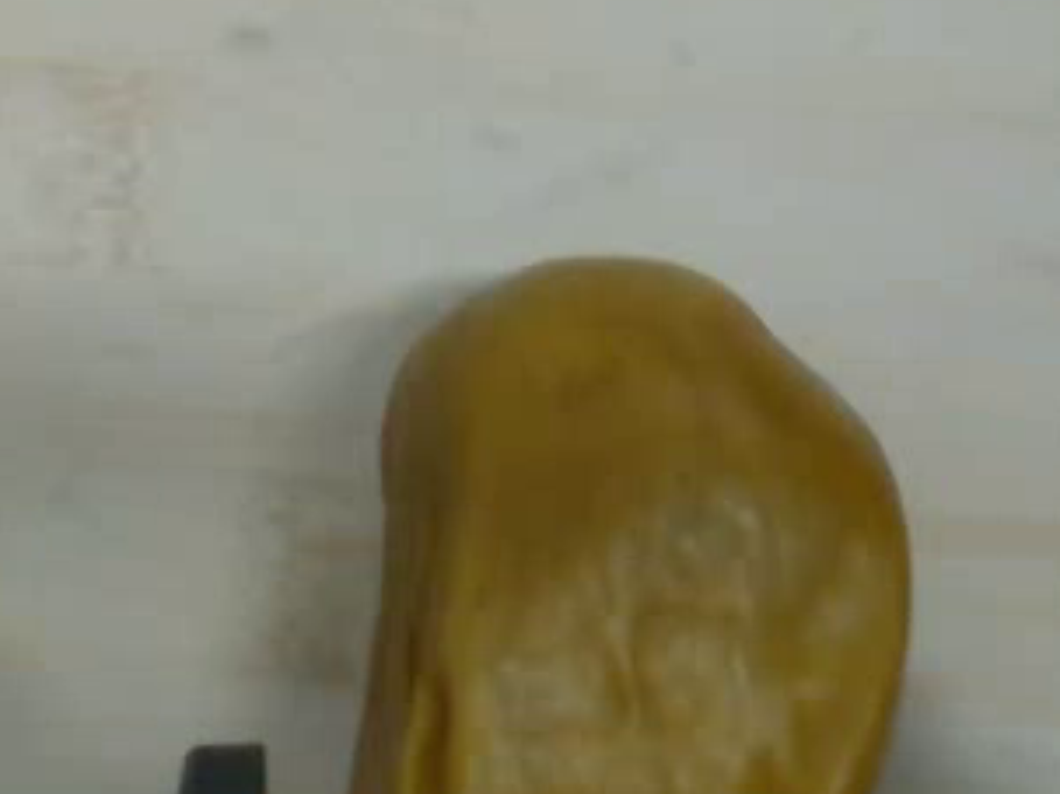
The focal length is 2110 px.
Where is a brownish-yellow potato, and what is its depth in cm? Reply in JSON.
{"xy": [641, 627], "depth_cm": 20.8}
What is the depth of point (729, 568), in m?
0.209
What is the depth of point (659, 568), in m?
0.209
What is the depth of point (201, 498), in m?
0.254
